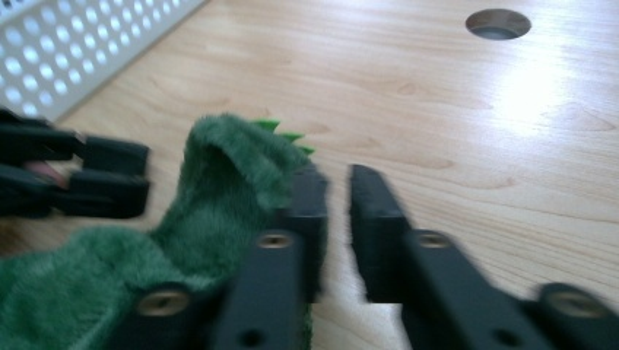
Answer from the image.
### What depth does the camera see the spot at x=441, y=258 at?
~6.7 centimeters

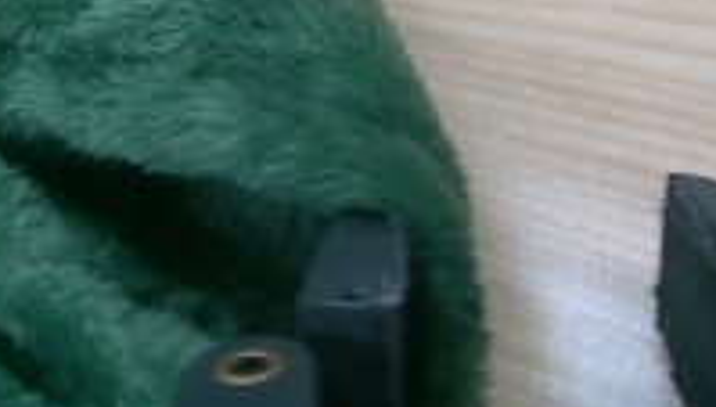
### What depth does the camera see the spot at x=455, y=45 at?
~15.4 centimeters

